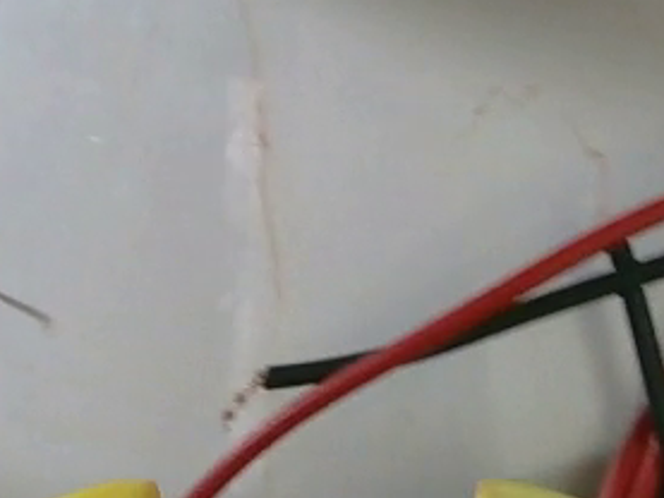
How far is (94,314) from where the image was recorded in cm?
15.5

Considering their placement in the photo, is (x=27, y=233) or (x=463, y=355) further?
(x=27, y=233)

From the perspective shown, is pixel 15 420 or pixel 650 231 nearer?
pixel 650 231

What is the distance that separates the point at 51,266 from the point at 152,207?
0.82 inches

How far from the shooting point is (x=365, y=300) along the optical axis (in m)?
0.142

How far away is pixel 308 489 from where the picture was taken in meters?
0.142

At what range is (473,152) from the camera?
139 millimetres

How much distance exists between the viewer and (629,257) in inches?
5.02

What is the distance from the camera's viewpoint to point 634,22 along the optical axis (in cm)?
13.5

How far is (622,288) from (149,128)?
0.257 feet

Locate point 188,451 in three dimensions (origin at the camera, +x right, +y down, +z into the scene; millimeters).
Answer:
(-22, 31, 148)

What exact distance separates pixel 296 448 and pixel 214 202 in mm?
40

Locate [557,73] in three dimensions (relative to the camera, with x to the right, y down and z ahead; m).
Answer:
(0.033, -0.026, 0.137)

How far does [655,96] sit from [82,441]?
0.337 ft

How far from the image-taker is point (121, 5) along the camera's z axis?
15.9 centimetres

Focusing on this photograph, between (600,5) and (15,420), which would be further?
(15,420)

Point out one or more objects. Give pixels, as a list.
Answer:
- red wire (260, 444)

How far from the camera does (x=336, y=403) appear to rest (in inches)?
5.57
